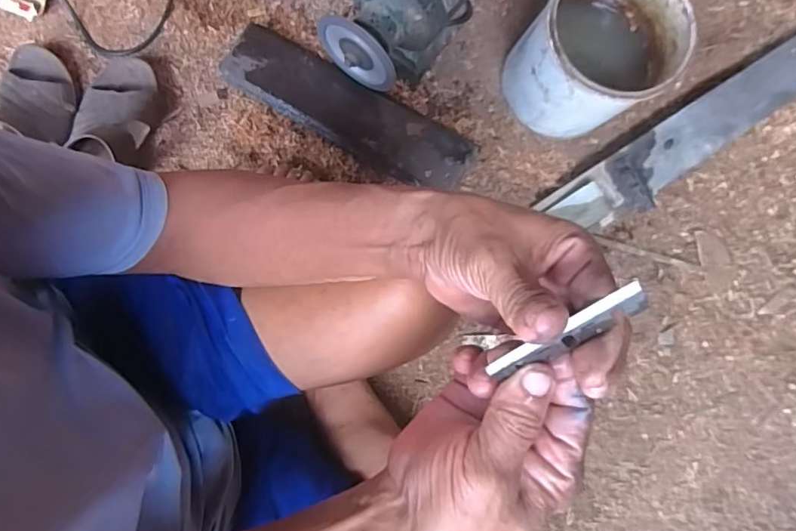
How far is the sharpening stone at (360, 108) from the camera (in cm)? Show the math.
Opposite edges: (231, 49), (460, 176)
Actual span: about 37.8 cm
Span in the image = sqrt((460 - 231)^2 + (176 - 49)^2) = 262 px
Focal length: about 540 px
Distance = focal length * actual span / span in the image = 540 * 37.8 / 262 = 77.9 cm
